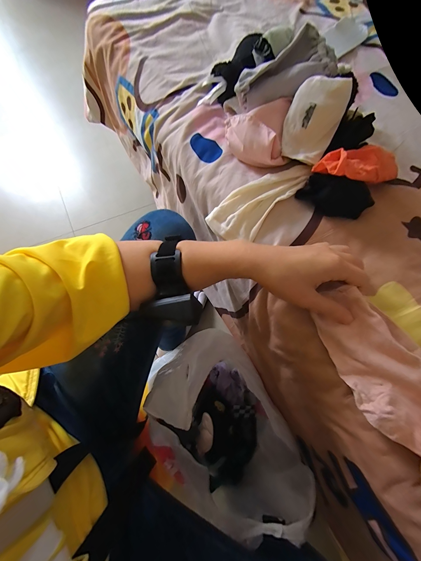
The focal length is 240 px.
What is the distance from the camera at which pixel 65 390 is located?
33.6cm

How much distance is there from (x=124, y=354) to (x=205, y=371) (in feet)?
0.601

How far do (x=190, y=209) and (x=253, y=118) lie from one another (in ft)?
0.586

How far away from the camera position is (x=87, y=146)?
108.6 cm

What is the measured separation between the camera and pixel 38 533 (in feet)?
0.581

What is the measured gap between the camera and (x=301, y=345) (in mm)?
309

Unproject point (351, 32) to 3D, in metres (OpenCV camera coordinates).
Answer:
(0.289, -0.509, 0.493)

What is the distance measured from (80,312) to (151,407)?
226mm

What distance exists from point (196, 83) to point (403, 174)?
0.385 metres

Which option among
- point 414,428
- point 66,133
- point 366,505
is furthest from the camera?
point 66,133

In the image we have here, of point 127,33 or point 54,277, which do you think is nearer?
point 54,277

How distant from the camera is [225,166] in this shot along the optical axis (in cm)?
37.4

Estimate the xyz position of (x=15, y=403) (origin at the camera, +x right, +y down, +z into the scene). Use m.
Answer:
(-0.170, 0.107, 0.210)

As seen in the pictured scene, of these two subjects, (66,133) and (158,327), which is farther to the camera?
(66,133)

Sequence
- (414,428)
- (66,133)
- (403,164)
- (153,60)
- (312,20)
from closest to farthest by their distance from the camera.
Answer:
(414,428) < (403,164) < (153,60) < (312,20) < (66,133)

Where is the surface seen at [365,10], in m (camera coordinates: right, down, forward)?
(0.354, -0.618, 0.551)

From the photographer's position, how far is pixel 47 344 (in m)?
0.279

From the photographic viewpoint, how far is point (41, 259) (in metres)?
0.246

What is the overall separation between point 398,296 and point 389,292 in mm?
11

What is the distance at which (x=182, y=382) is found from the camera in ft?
1.445

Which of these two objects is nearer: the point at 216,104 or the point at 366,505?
the point at 366,505

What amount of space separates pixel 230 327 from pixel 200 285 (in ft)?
0.938

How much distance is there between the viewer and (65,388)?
1.103 ft
